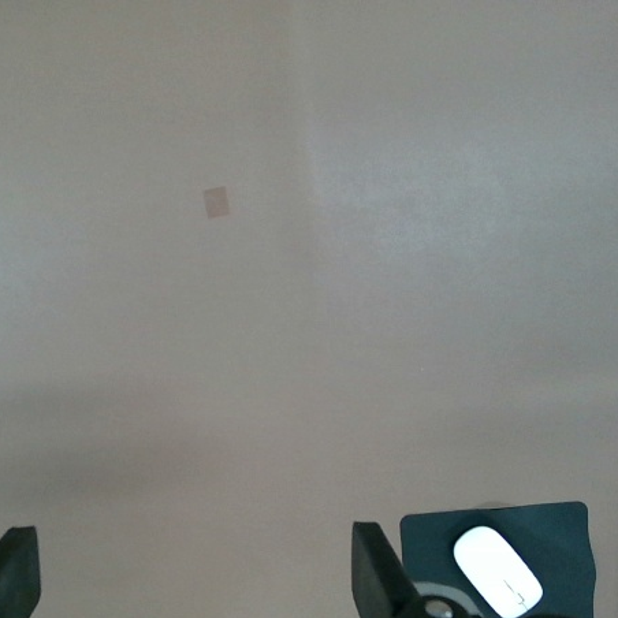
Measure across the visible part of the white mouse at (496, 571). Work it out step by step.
True size ≈ 5.7 cm
Edges: (476, 589), (517, 555)
Size in the image = √((517 − 476)² + (589 − 555)²) = 53 px
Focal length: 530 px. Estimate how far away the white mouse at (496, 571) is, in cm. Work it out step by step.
Depth = focal length × true size / size in the image = 530 × 5.7 / 53 = 57.0 cm
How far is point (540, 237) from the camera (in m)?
0.552
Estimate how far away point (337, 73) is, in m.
0.540
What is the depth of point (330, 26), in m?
0.535
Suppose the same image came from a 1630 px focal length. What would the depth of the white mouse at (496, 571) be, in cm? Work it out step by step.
Depth = focal length × true size / size in the image = 1630 × 5.7 / 53 = 175.3 cm
